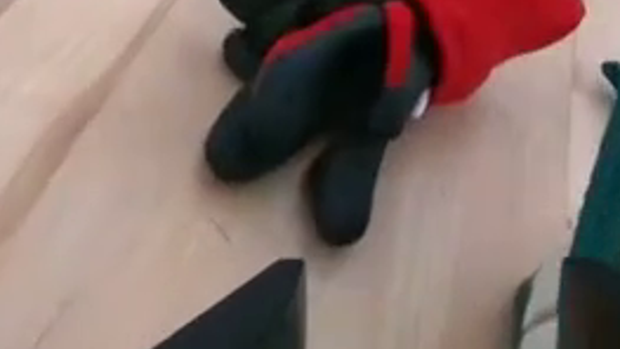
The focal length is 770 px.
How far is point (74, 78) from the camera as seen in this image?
0.892 feet

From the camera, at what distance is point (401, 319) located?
26.3cm

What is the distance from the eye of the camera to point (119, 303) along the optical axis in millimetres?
230

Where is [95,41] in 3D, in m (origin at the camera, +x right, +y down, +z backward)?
(-0.078, -0.049, -0.286)

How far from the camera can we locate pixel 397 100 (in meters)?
0.269

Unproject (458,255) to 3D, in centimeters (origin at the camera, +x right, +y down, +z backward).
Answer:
(5.7, 3.1, -28.9)

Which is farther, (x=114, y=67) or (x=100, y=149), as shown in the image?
(x=114, y=67)

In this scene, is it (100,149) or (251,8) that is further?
(251,8)

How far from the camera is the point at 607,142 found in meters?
0.177

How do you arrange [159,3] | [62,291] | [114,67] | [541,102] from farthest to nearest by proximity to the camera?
[541,102] > [159,3] > [114,67] > [62,291]

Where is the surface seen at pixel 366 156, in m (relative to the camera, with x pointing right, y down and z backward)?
(0.021, -0.006, -0.275)

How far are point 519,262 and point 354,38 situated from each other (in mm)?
112

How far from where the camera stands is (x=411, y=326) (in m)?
0.263

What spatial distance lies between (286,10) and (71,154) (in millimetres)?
94

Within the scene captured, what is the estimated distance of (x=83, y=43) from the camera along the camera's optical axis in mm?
283

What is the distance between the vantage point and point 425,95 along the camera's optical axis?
11.43 inches

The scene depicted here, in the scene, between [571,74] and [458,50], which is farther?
[571,74]

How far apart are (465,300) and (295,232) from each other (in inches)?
2.67

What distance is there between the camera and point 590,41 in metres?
0.419

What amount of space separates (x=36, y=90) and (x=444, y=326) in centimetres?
16.2

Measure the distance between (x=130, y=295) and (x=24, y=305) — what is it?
3.0 cm

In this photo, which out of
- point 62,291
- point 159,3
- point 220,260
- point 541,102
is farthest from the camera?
point 541,102

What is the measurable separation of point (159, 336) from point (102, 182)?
0.055m
